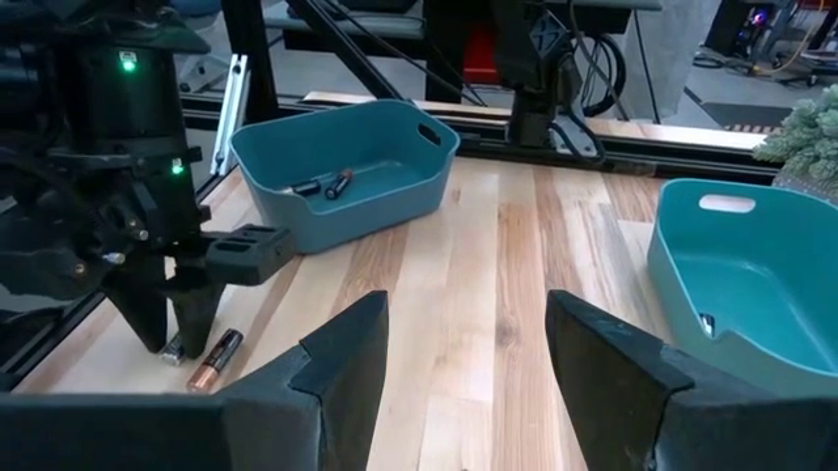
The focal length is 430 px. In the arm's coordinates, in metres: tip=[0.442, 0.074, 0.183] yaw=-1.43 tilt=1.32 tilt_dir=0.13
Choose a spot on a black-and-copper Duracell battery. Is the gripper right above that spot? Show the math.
Black-and-copper Duracell battery: pixel (216, 360)
Going straight down, the gripper lands: below the picture
Gap right in the picture ≈ -0.151 m
Gap up in the picture ≈ 0.115 m
Picture right, in the arm's axes = (cos(yaw), sin(yaw)) = (cos(-1.43), sin(-1.43)) = (0.140, -0.990)
Picture up, in the arm's axes = (-sin(yaw), cos(yaw)) = (0.990, 0.140)
Move = gap right * picture right + gap up * picture up = -0.151 * (0.140, -0.990) + 0.115 * (0.990, 0.140) = (0.093, 0.166) m
Target = tip + move = (0.442, 0.074) + (0.093, 0.166) = (0.535, 0.240) m
Length of the move = sqrt(0.093^2 + 0.166^2) = 0.190 m
Lined up (within 0.02 m)? 0.190 >= 0.02, so no
